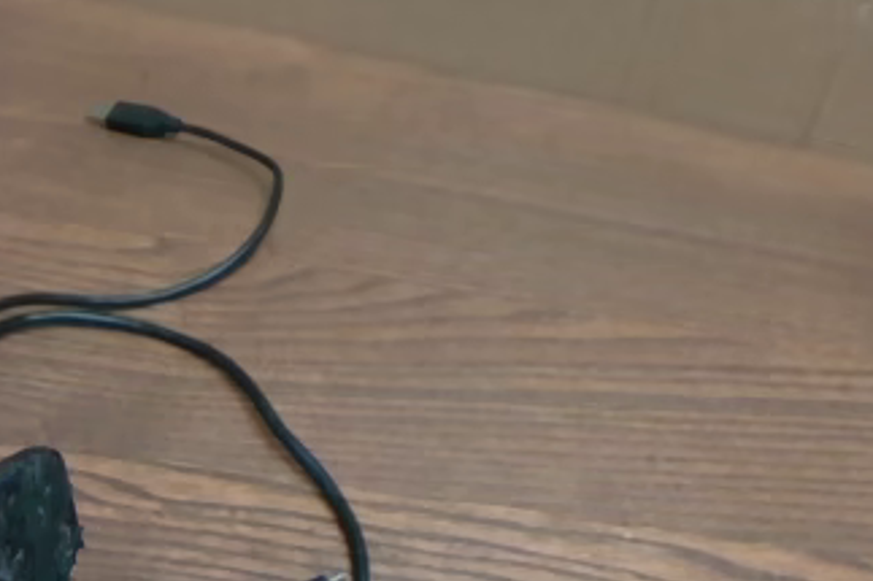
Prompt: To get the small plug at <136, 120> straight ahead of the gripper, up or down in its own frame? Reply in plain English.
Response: To aim directly at the small plug at <136, 120>, the end effector must shift, in its own frame, down.

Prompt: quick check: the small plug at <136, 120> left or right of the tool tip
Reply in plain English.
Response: Aligning the TCP with the small plug at <136, 120> requires a shift to the left.

